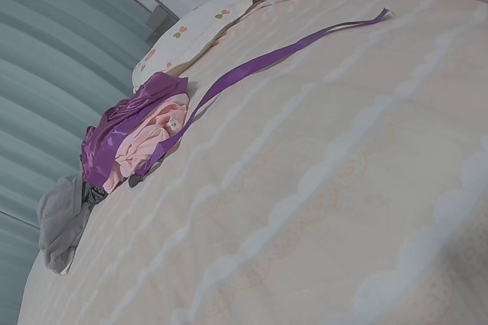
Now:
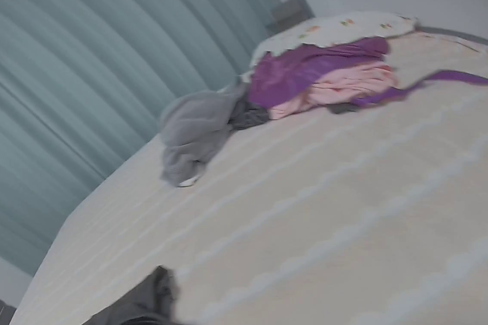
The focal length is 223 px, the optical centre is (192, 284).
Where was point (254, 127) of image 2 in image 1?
[99, 203]
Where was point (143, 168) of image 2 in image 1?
hidden
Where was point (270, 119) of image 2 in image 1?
[106, 193]
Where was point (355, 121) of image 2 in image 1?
[135, 199]
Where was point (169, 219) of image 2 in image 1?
[56, 308]
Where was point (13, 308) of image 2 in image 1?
out of view
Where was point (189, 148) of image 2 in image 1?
[57, 244]
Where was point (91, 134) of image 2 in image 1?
[22, 197]
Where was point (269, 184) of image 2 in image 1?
[85, 284]
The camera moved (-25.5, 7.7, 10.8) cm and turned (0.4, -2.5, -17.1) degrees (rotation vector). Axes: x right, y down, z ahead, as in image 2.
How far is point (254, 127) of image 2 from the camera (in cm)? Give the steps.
In image 1: (99, 203)
Lens distortion: too large to triangulate
Depth by eye ~ 38.8 cm
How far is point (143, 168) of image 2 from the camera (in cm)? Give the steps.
In image 1: hidden, so can't triangulate
Depth by eye ~ 73.0 cm
